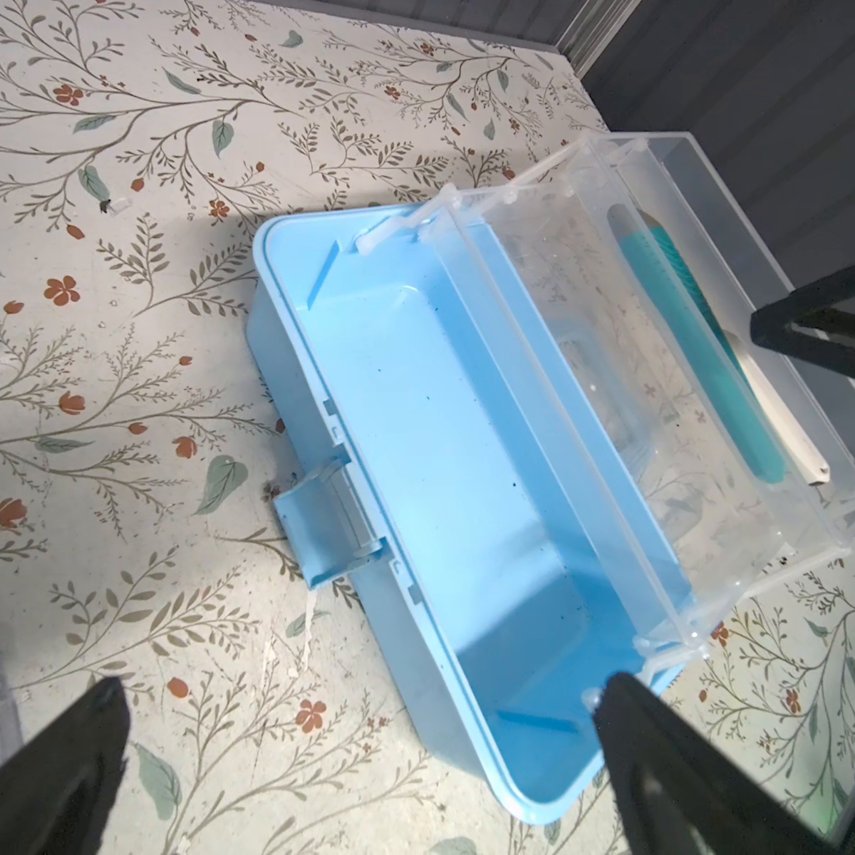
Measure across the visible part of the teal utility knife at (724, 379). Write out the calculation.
True span: about 15.6 cm
Opposite edges: (622, 206), (784, 480)
Span in pixels = sqrt((784 - 622)^2 + (480 - 206)^2) = 318 px
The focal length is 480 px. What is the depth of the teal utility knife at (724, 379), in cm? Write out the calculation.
Distance from the camera = focal length * true span / span in pixels = 480 * 15.6 / 318 = 23.5 cm
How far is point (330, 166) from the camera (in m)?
0.362
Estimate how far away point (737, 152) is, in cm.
52.8
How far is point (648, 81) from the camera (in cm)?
58.3
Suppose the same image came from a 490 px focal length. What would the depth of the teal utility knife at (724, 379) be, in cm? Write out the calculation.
Distance from the camera = focal length * true span / span in pixels = 490 * 15.6 / 318 = 24.0 cm
